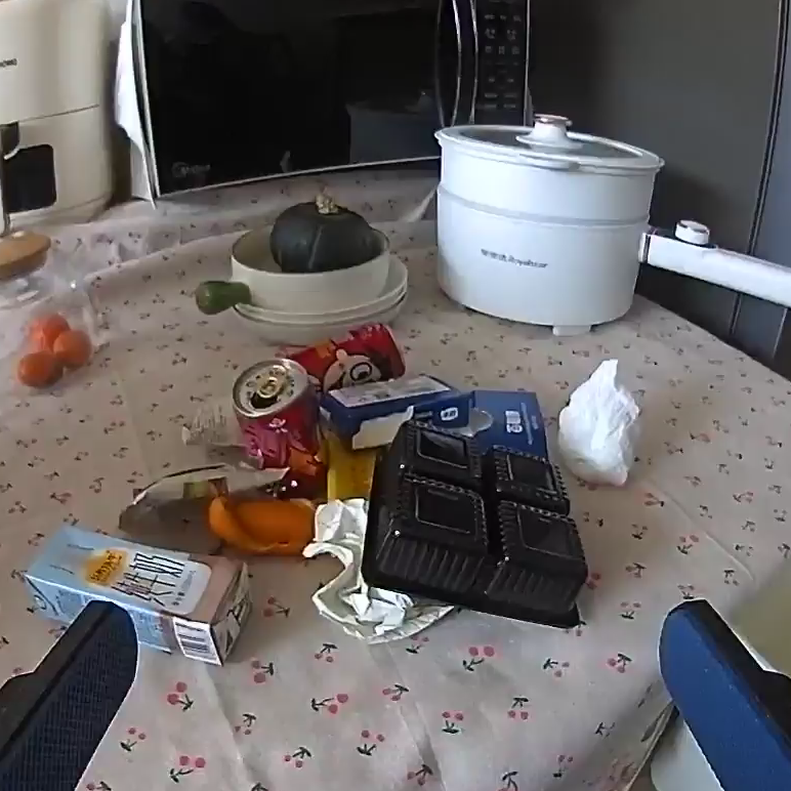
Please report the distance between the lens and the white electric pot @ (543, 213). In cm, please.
53.0 centimeters

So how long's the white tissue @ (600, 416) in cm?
8.1 centimeters

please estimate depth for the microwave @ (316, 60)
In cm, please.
58.0 centimeters

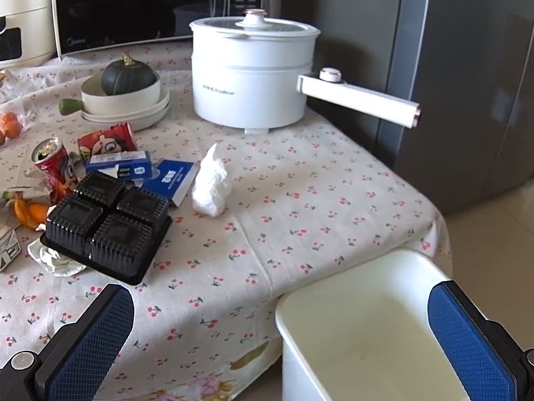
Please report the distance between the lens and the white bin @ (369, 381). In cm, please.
48.9 centimeters

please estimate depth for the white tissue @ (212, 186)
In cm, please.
37.9 centimeters

